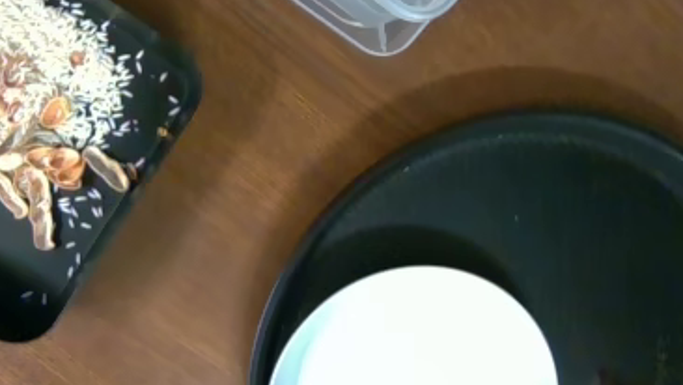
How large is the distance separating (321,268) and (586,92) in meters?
0.204

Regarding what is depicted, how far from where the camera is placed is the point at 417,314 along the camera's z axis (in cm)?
38.8

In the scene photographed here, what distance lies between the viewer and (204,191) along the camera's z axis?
361mm

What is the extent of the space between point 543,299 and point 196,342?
0.226m

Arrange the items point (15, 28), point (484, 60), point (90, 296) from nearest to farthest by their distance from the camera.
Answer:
1. point (15, 28)
2. point (90, 296)
3. point (484, 60)

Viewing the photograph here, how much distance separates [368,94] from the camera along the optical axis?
37.4 centimetres

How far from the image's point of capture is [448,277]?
14.83 inches

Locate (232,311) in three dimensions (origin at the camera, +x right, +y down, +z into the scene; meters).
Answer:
(-0.068, 0.073, 0.372)

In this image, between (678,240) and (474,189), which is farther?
(678,240)

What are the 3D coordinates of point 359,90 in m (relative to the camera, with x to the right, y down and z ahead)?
(0.010, -0.062, 0.373)

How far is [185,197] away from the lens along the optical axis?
359 millimetres

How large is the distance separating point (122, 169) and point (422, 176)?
182 millimetres

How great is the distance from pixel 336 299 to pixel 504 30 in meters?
0.197

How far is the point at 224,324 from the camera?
0.371 m

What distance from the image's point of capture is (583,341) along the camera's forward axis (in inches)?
16.33

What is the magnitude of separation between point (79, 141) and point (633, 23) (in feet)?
1.157

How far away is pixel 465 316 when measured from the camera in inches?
15.44

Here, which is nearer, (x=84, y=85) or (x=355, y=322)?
(x=84, y=85)

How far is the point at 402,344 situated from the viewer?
389mm

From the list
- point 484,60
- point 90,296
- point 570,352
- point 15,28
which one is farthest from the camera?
point 570,352

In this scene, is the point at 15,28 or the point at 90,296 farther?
the point at 90,296

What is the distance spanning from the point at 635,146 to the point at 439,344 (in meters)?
0.175

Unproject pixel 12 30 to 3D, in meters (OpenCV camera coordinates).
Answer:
(-0.185, -0.091, 0.325)
